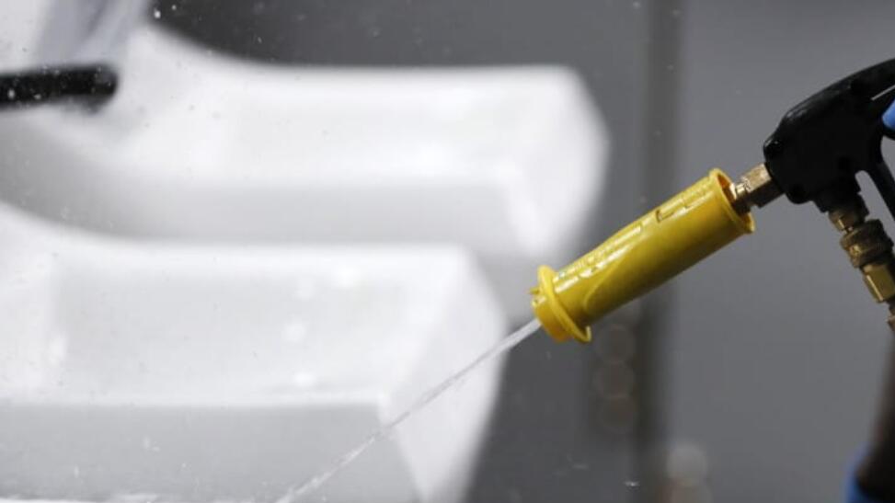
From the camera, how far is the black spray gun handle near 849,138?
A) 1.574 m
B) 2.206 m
A

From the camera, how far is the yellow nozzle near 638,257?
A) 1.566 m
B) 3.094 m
A

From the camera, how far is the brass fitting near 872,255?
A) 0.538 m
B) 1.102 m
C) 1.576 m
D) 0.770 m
C

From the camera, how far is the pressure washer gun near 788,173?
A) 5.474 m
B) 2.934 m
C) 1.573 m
C

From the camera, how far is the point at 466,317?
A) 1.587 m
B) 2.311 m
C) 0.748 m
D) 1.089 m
B

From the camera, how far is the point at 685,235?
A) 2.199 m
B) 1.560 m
B

